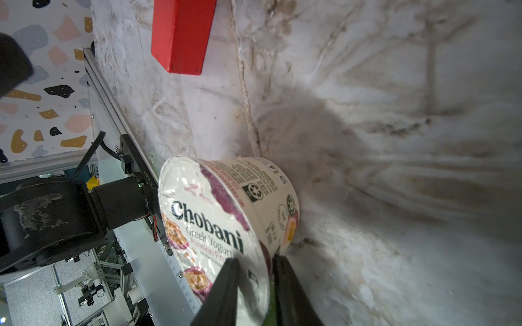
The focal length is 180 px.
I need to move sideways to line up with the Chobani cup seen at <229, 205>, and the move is 0.5 inches to the left.
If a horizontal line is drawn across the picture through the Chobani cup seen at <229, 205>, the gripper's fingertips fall below it.
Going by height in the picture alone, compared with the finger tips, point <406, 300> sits lower.
